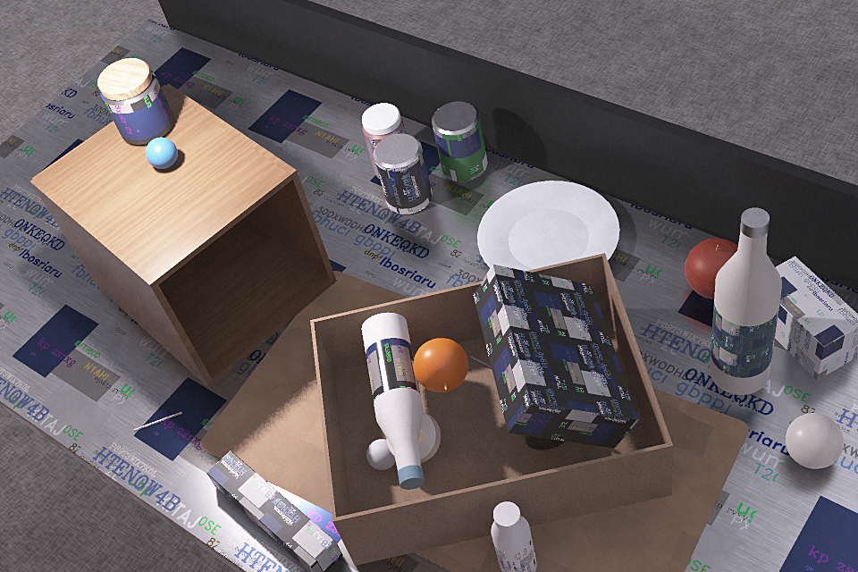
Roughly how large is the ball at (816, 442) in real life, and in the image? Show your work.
Physical size ≈ 6.4 cm
Edge pixels: (794, 420), (834, 460)
Size in the image = √((834 − 794)² + (460 − 420)²) = 57 px
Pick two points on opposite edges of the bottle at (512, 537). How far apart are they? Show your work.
Physical size ≈ 4.2 cm
Edge pixels: (493, 541), (530, 534)
Size in the image = √((530 − 493)² + (541 − 534)²) = 38 px
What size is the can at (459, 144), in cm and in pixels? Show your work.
Physical size ≈ 12.4 cm
Edge pixels: (452, 102), (466, 180)
Size in the image = √((466 − 452)² + (180 − 102)²) = 79 px
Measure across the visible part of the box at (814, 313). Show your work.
Physical size ≈ 9.6 cm
Edge pixels: (782, 345), (835, 293)
Size in the image = √((835 − 782)² + (345 − 293)²) = 74 px
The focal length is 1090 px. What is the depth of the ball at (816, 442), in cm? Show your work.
Depth = focal length × physical size / size in the image = 1090 × 6.4 / 57 = 122.4 cm
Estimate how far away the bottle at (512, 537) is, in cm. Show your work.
Depth = focal length × physical size / size in the image = 1090 × 4.2 / 38 = 120.5 cm
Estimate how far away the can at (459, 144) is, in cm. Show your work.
Depth = focal length × physical size / size in the image = 1090 × 12.4 / 79 = 171.1 cm
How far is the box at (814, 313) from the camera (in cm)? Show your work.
Depth = focal length × physical size / size in the image = 1090 × 9.6 / 74 = 141.4 cm
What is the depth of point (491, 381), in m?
1.478
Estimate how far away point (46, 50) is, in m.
3.505
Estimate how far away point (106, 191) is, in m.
1.490
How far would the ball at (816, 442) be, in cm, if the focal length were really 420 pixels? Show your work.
Depth = focal length × physical size / size in the image = 420 × 6.4 / 57 = 47.2 cm
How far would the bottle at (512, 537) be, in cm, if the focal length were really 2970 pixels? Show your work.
Depth = focal length × physical size / size in the image = 2970 × 4.2 / 38 = 328.3 cm
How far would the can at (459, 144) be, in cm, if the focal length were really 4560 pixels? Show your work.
Depth = focal length × physical size / size in the image = 4560 × 12.4 / 79 = 715.7 cm
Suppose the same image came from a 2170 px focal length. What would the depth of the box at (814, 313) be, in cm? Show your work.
Depth = focal length × physical size / size in the image = 2170 × 9.6 / 74 = 281.5 cm
